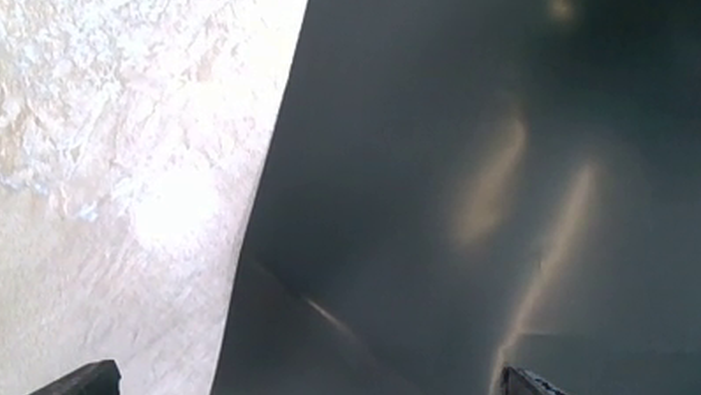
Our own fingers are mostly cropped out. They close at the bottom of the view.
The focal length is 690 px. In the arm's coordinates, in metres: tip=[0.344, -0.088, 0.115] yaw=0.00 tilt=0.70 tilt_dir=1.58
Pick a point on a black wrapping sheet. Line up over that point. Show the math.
Black wrapping sheet: pixel (559, 159)
Where the gripper would land: (320, 296)
Error right in the picture ≈ 0.085 m
Error up in the picture ≈ 0.050 m
Picture right, in the arm's axes = (cos(yaw), sin(yaw)) = (cos(0.00), sin(0.00)) = (1.000, 0.000)
Picture up, in the arm's axes = (-sin(yaw), cos(yaw)) = (0.000, 1.000)
Move = error right × picture right + error up × picture up = 0.085 × (1.000, 0.000) + 0.050 × (0.000, 1.000) = (0.085, 0.050) m
Goal = tip + move = (0.344, -0.088) + (0.085, 0.050) = (0.429, -0.038) m
Length of the move = √(0.085² + 0.050²) = 0.099 m
Lined up to begin with (within 0.02 m)? 0.099 ≥ 0.02, so no
